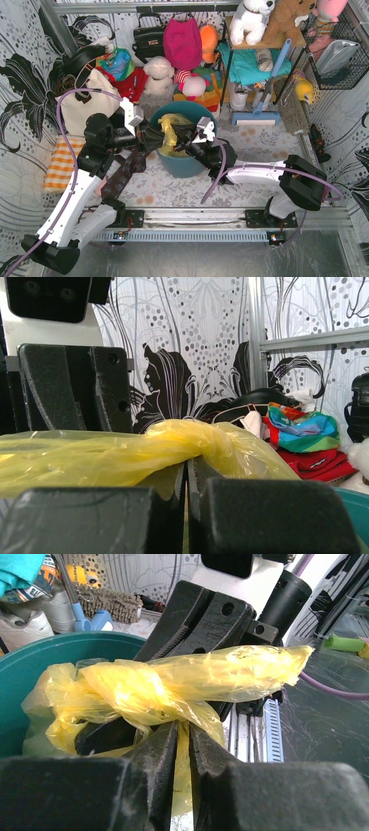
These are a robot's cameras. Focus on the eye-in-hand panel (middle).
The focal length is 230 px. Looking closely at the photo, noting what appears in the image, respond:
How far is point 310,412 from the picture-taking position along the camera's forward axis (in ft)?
2.191

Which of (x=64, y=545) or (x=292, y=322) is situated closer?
(x=64, y=545)

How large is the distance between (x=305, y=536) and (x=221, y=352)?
77.1 centimetres

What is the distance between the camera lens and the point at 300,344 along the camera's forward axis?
0.649 m

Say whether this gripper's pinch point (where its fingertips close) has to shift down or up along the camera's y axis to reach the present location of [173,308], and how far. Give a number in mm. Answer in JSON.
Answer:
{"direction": "up", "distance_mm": 339}

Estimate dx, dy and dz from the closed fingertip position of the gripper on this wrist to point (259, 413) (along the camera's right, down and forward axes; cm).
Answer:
(20.3, -3.1, 46.8)

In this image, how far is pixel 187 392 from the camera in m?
0.730

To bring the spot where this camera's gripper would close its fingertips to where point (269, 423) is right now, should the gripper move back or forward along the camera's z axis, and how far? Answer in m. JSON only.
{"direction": "forward", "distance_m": 0.452}

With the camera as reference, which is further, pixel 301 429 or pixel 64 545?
pixel 301 429

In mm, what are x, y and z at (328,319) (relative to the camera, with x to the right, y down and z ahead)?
(376, -258, 579)

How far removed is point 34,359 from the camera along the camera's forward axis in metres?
0.114

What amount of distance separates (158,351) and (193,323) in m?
0.144

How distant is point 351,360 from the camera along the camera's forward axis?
560 mm

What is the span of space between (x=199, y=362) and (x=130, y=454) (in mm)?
659

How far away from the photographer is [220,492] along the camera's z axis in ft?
0.111

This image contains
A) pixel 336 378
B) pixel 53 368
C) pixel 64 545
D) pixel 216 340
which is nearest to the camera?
pixel 64 545

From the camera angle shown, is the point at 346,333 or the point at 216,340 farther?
the point at 216,340

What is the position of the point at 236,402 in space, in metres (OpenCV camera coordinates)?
(0.163, -0.052, 0.722)

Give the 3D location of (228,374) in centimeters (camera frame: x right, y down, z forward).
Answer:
(15.2, -15.4, 78.9)

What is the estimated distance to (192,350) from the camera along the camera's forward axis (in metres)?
0.704

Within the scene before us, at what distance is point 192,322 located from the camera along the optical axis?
2.243 feet

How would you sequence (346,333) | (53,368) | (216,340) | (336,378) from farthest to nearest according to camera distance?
(216,340) → (336,378) → (346,333) → (53,368)

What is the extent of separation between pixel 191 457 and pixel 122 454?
0.032 metres

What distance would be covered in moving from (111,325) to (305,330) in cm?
54.2

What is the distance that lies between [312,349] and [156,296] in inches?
18.48

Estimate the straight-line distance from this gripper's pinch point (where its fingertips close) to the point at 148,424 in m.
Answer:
0.554

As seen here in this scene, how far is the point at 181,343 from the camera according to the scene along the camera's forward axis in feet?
2.237
